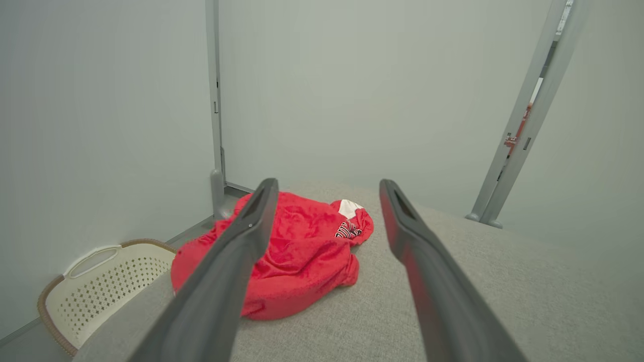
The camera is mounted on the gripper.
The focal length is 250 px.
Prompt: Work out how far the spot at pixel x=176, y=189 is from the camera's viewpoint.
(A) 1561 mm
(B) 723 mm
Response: B

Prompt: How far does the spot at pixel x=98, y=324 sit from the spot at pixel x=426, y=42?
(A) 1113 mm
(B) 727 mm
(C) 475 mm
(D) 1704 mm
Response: A

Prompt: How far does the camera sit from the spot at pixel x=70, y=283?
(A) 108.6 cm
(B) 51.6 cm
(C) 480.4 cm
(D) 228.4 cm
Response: B

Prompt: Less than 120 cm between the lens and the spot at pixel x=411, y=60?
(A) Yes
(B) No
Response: A

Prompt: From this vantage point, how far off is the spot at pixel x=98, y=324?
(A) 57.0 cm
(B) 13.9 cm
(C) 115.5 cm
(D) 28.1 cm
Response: A

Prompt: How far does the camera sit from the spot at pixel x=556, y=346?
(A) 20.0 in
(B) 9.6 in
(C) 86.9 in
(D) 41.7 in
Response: B

